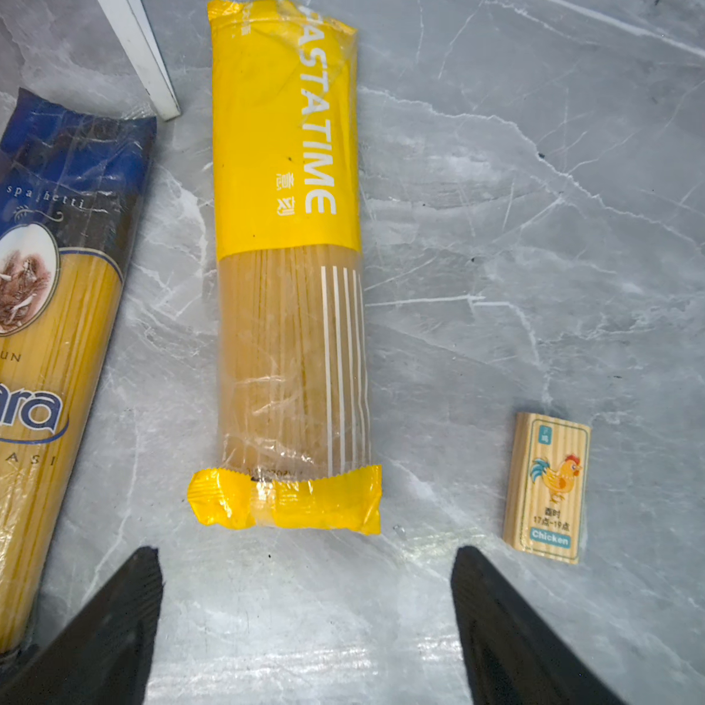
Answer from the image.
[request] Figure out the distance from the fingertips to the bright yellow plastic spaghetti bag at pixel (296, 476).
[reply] 2.9 in
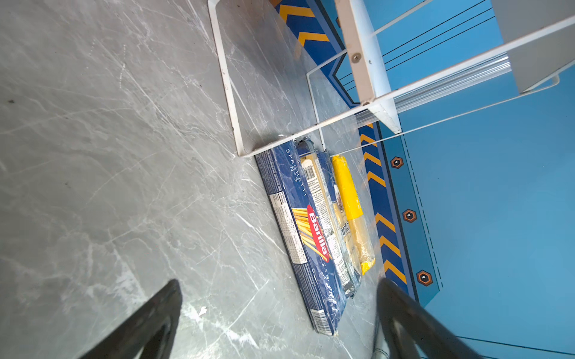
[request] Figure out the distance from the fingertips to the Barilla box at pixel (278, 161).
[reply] 7.3 in
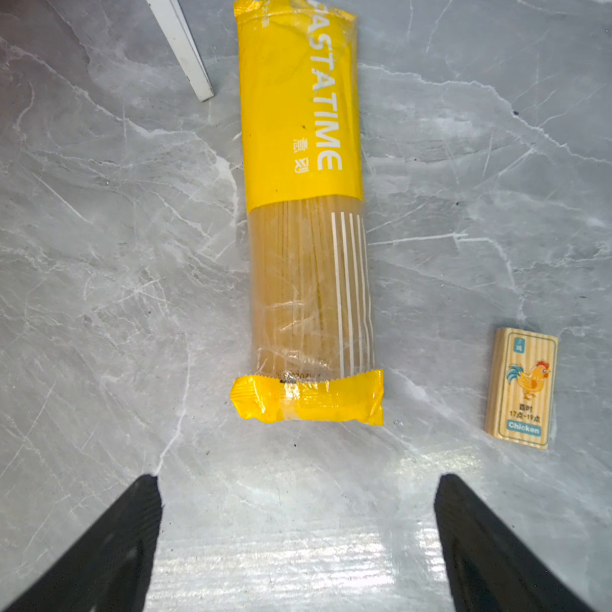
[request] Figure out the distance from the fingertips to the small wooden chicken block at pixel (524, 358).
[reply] 6.6 in
